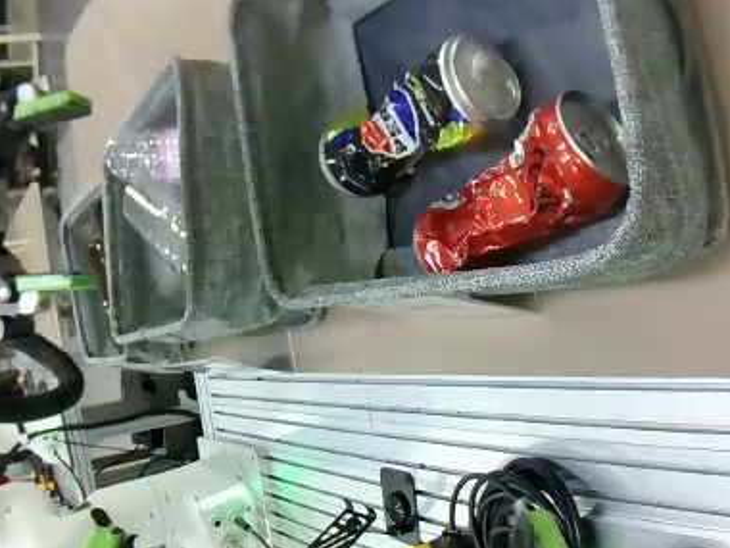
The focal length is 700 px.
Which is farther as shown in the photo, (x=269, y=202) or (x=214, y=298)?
(x=214, y=298)

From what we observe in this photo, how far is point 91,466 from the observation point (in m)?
2.153

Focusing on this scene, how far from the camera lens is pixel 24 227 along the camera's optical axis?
2.181 m

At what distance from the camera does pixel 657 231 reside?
24.1 cm

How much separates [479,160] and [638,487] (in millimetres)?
277

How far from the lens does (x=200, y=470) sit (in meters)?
1.045

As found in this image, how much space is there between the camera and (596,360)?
357 millimetres

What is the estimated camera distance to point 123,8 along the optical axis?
892mm

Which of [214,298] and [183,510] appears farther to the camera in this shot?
[183,510]

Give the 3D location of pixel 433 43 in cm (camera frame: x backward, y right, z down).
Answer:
(-41.7, 4.4, -14.3)

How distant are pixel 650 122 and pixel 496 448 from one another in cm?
43.2

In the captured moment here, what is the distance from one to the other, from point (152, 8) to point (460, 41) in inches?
23.00

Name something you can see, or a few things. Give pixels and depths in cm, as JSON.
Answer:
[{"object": "basket", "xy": [659, 89], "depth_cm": 25.1}]

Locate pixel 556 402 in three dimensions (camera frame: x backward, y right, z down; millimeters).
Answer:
(-552, 158, 103)

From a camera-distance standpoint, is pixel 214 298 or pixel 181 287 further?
pixel 181 287

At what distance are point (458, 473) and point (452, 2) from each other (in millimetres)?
443

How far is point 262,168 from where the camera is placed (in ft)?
1.515

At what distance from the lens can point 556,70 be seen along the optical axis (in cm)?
34.7
